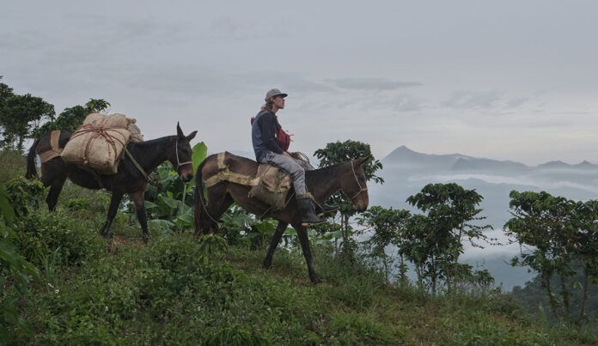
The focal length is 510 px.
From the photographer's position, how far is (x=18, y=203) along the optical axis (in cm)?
588

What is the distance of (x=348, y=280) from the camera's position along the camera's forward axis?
7383mm

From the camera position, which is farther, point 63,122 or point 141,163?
point 63,122

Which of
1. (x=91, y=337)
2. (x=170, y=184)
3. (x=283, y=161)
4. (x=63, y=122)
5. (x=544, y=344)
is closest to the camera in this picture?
(x=91, y=337)

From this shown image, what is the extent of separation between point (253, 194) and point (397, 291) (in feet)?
8.85

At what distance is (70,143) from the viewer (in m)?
8.00

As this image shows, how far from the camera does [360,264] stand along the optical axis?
8328mm

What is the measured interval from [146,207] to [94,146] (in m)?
3.27

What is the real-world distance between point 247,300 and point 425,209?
3895 mm

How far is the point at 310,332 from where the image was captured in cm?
564

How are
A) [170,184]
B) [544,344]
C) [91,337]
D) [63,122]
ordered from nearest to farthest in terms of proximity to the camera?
[91,337], [544,344], [170,184], [63,122]

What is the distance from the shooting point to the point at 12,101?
18797mm

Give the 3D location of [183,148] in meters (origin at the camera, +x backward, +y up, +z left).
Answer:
(-8.14, 0.39, 1.86)

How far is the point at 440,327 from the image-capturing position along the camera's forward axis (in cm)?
652

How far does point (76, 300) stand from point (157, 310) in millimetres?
868

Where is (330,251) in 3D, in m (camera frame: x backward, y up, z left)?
(-9.72, -1.50, -0.60)

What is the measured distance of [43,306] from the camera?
539 centimetres

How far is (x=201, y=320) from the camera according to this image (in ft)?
17.4

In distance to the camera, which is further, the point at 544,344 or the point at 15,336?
the point at 544,344

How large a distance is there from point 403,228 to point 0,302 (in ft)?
20.7

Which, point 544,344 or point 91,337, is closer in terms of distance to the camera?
point 91,337

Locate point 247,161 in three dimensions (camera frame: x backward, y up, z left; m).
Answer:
(-8.05, 0.18, 0.81)

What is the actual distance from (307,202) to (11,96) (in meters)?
17.1
